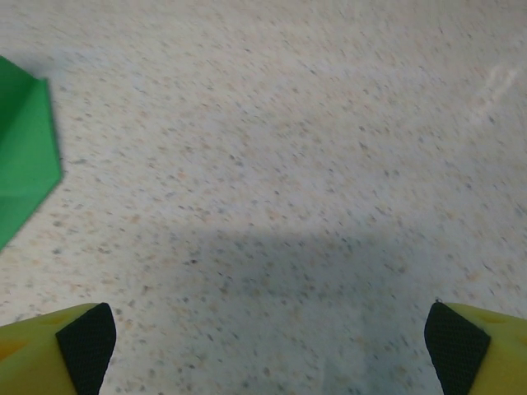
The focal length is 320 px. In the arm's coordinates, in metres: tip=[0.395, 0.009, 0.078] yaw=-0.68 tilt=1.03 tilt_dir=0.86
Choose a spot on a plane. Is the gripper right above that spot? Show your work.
Plane: pixel (25, 157)
Going straight down, the gripper lands at: (262, 352)
Offset right in the picture ~ -0.150 m
Offset up in the picture ~ 0.111 m
Picture right, in the arm's axes = (cos(yaw), sin(yaw)) = (cos(-0.68), sin(-0.68)) = (0.778, -0.629)
Picture up, in the arm's axes = (-sin(yaw), cos(yaw)) = (0.629, 0.778)
Move = offset right * picture right + offset up * picture up = -0.150 * (0.778, -0.629) + 0.111 * (0.629, 0.778) = (-0.047, 0.181) m
Target = tip + move = (0.395, 0.009) + (-0.047, 0.181) = (0.348, 0.190) m
Distance to move = sqrt((-0.047)**2 + 0.181**2) = 0.187 m
Lined up (within 0.02 m)? 0.187 >= 0.02, so no
